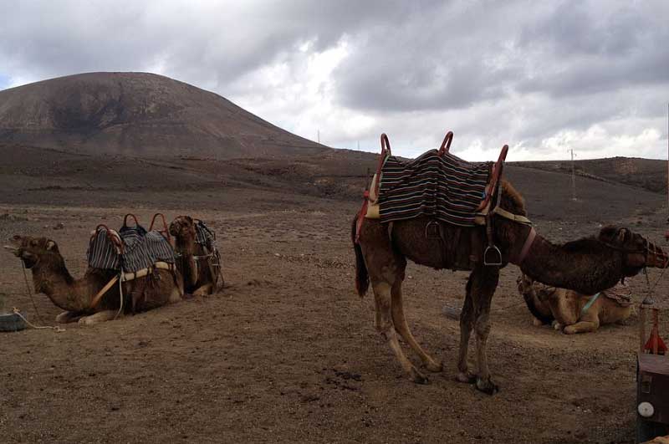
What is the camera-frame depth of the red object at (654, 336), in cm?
511.7
